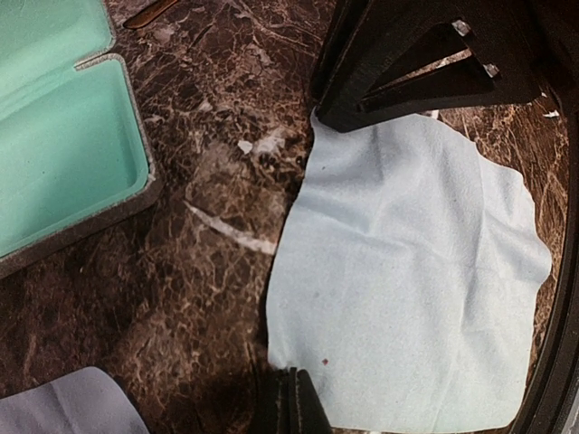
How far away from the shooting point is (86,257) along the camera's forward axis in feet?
0.318

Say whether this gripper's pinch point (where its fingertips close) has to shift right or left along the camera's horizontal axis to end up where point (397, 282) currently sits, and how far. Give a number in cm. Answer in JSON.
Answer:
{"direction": "right", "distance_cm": 4.0}

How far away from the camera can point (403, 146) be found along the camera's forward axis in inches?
4.73

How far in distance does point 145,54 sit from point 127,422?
153mm

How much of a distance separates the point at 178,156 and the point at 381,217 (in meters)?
0.079

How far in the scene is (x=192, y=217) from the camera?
106 millimetres

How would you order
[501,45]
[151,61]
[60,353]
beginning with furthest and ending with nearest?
[151,61], [60,353], [501,45]

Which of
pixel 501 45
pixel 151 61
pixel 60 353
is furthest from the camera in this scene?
pixel 151 61

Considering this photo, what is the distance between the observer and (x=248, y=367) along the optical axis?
9.6cm

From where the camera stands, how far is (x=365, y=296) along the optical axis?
0.345 ft

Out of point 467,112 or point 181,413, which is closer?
point 181,413

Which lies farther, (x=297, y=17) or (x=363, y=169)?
(x=297, y=17)

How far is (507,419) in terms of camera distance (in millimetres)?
99

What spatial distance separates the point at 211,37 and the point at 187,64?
2.0 centimetres

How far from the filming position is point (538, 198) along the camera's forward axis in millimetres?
133

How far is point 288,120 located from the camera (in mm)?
121

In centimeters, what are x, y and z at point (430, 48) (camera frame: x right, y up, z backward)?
(5.6, 6.4, -9.5)

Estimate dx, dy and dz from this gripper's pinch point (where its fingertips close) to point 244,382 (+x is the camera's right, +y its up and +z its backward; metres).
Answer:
(-0.015, -0.002, -0.002)

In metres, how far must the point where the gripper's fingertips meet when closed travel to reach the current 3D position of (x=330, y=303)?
0.031

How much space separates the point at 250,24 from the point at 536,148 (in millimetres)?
180

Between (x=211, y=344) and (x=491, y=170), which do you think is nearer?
(x=211, y=344)

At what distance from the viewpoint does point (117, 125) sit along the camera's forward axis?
0.356 feet

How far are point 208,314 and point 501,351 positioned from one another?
125mm

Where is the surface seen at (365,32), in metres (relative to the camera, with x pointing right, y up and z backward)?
(0.024, 0.053, -0.075)

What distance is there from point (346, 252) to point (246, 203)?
0.130ft

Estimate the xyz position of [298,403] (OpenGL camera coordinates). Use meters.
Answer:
(0.004, -0.048, -0.070)

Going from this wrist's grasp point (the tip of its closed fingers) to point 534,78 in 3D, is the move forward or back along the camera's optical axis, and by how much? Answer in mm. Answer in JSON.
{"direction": "back", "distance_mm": 28}
